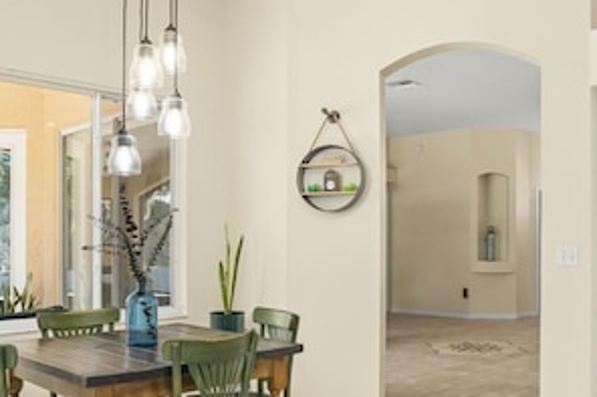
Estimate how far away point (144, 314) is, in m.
2.947
